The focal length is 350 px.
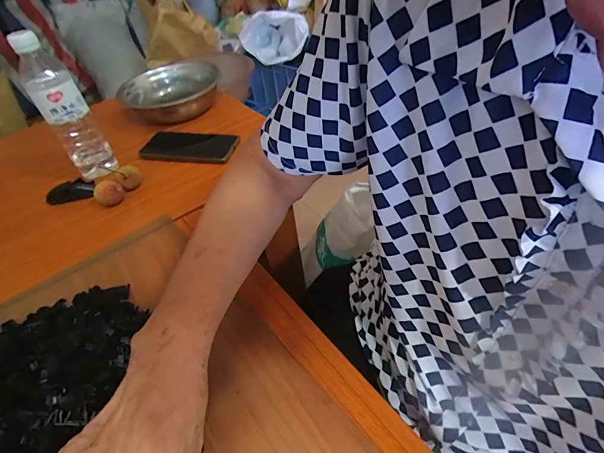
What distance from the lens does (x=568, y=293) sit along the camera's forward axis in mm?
210

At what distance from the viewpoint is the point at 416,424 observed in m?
0.368

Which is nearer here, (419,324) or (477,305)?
(477,305)

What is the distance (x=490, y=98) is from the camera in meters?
0.200

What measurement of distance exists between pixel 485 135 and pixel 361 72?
0.097 metres

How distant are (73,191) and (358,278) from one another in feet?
1.418

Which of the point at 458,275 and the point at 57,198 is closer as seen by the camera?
the point at 458,275

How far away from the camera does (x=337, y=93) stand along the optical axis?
0.267m

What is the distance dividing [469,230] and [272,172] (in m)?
0.185

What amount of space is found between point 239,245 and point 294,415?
0.151 meters

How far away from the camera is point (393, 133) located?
0.816 ft

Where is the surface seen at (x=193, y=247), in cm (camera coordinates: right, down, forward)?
(-9.1, 1.8, 29.5)

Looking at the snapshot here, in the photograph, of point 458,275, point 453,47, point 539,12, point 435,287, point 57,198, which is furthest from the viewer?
point 57,198

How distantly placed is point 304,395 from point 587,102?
281 mm

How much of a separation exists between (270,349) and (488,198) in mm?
231

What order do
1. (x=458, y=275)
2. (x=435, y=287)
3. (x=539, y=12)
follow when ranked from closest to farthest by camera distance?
1. (x=539, y=12)
2. (x=458, y=275)
3. (x=435, y=287)

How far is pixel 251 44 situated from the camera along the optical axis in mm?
1910

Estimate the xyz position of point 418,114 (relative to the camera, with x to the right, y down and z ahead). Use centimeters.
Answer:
(7.7, -7.4, 23.3)

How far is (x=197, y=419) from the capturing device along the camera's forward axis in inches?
9.03

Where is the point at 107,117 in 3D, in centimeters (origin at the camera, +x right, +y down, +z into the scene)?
(-39.7, -22.3, 71.8)

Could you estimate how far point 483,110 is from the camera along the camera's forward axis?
207 millimetres

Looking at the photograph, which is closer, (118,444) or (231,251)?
(118,444)

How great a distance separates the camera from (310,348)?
33.7 centimetres
